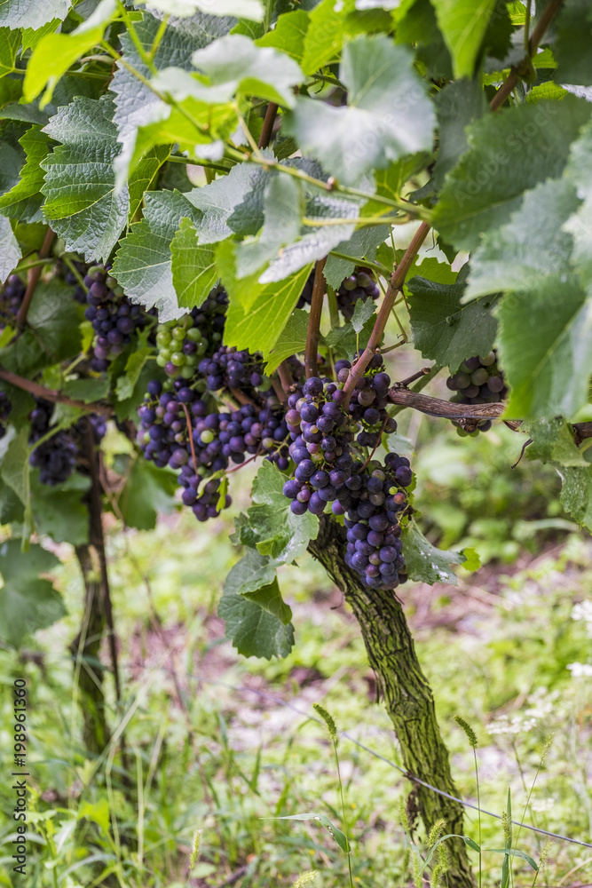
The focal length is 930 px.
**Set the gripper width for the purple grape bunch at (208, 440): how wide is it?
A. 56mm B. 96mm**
B

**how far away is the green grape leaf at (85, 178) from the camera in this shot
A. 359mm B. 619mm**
B

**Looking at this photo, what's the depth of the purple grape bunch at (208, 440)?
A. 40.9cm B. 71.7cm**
B

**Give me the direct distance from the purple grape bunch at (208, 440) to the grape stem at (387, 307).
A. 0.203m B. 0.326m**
A

